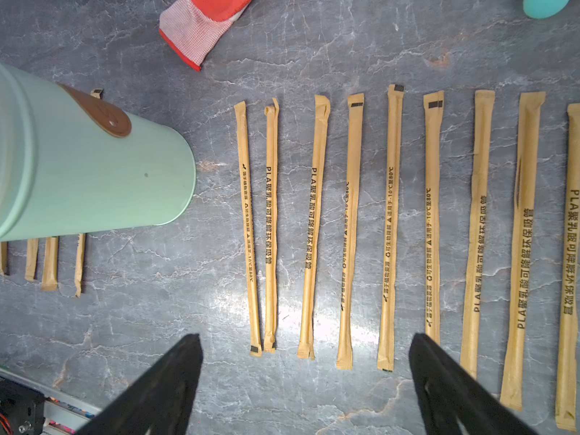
From the end effector fingertips to the mint-green cup it is 16.9 centimetres.
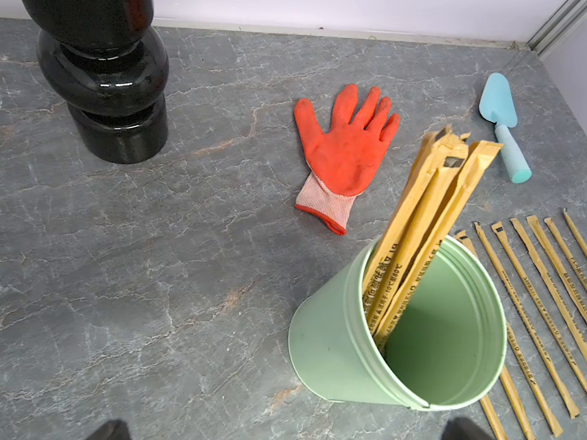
From the end effector fingertips to the red glove it is 37.5 centimetres.
